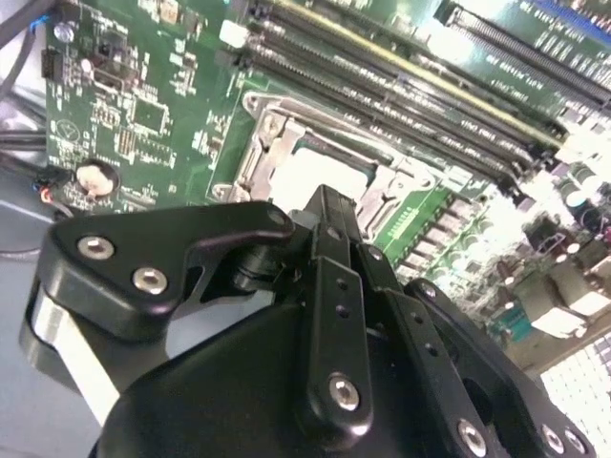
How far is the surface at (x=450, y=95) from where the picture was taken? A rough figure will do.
~17 centimeters

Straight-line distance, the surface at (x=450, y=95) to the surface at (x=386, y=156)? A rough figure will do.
~4 centimeters

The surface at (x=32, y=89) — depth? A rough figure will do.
~20 centimeters

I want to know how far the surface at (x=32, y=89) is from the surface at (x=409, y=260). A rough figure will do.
~23 centimeters

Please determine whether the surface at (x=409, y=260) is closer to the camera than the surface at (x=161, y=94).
no

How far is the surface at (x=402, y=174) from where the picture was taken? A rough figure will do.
~19 centimeters

